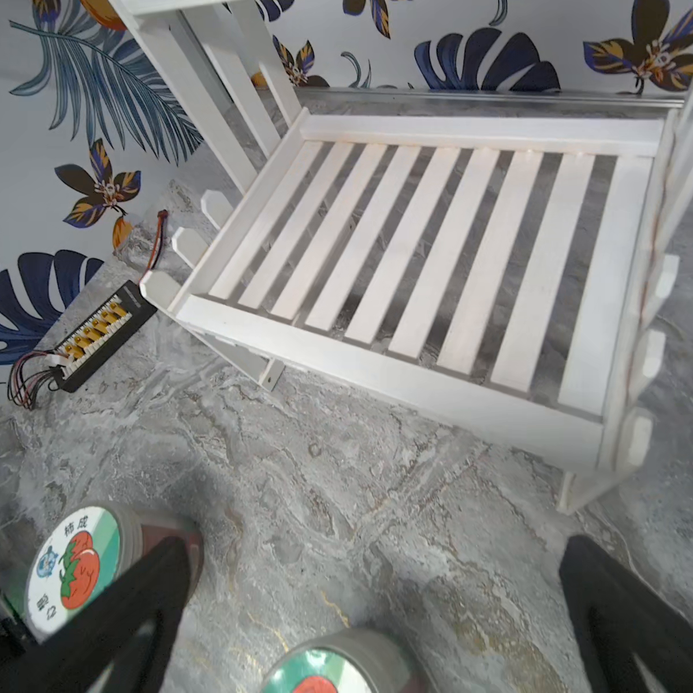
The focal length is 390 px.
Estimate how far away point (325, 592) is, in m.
0.30
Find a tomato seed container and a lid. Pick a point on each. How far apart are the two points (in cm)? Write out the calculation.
Tomato seed container: pixel (103, 537), depth: about 28.2 cm
Lid: pixel (75, 564), depth: about 27.9 cm
Gap in the image plane: about 2.4 cm
Depth gap = 28.2 - 27.9 = 0.3 cm
Distance = sqrt(gap in the image plane^2 + depth gap^2) = sqrt(2.4^2 + 0.3^2) = 2.4 cm
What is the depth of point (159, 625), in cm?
8.3
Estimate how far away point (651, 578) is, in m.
0.26
